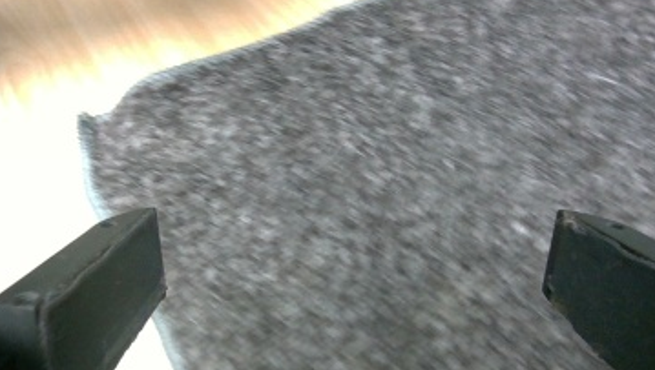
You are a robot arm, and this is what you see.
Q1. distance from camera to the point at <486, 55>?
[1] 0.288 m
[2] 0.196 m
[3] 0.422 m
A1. 2

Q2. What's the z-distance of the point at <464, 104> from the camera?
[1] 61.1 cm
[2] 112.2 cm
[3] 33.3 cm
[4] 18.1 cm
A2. 4

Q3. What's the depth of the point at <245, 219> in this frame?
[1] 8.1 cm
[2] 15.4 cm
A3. 2

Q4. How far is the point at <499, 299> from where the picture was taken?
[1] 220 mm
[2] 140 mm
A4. 2

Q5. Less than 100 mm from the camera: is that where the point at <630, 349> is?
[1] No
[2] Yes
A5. 2

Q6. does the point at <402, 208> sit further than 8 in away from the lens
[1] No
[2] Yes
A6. 1

